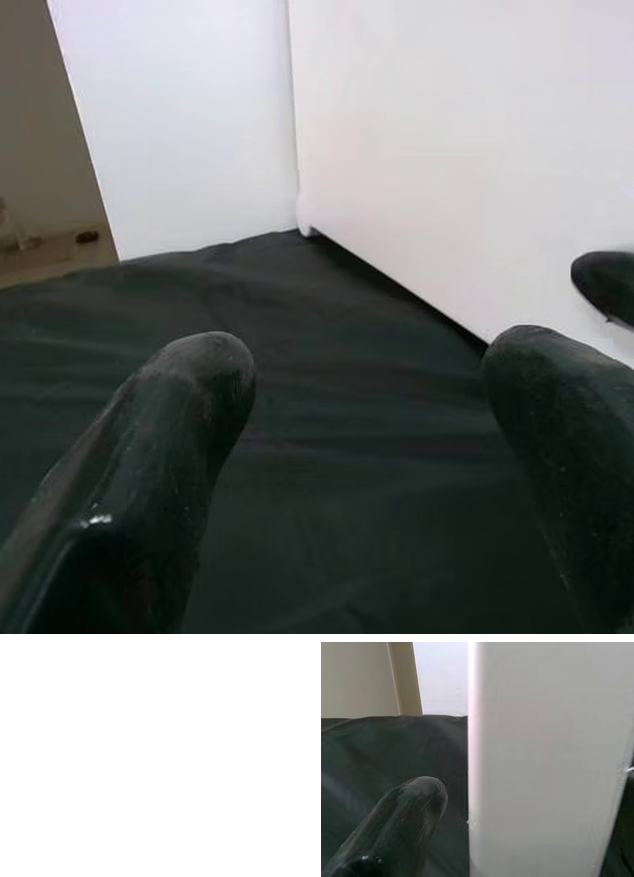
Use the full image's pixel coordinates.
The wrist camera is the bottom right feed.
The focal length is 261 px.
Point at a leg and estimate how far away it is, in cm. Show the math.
Position in the image: (547, 767)
Edges: (469, 759), (631, 759)
Size in the image = 631 - 469 = 162 px
Actual size: about 4.1 cm
Depth = focal length * actual size / size in the image = 261 * 4.1 / 162 = 6.6 cm
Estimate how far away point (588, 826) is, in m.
0.070
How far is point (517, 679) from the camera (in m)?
0.058
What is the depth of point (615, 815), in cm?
7.0
